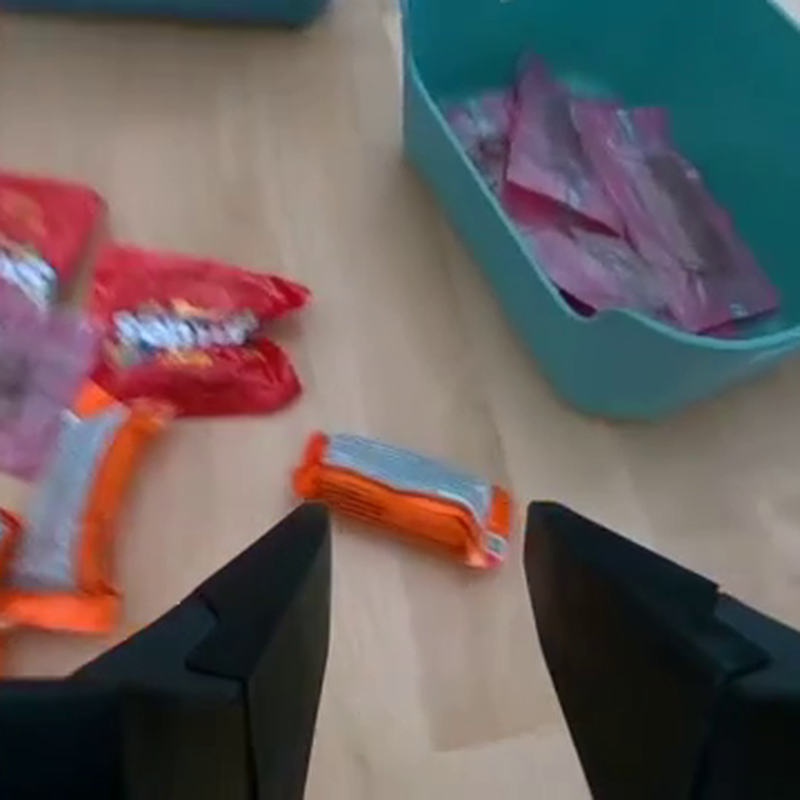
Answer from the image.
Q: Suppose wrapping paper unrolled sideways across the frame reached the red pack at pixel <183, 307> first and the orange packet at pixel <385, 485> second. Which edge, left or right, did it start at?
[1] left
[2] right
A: 1
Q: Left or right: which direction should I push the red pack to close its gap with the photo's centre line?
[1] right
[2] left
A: 1
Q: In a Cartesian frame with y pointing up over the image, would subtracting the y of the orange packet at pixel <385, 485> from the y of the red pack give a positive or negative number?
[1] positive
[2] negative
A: 1
